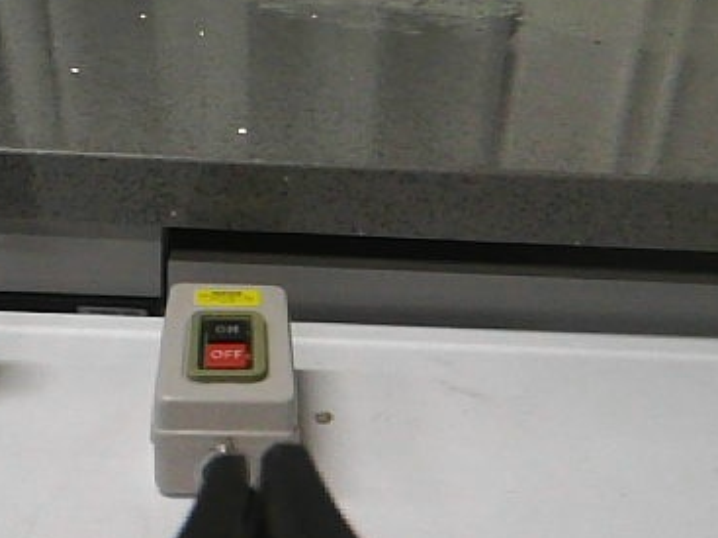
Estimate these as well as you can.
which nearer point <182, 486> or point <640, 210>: Point <182, 486>.
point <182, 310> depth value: 44cm.
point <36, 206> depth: 49cm.
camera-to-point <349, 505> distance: 40cm.
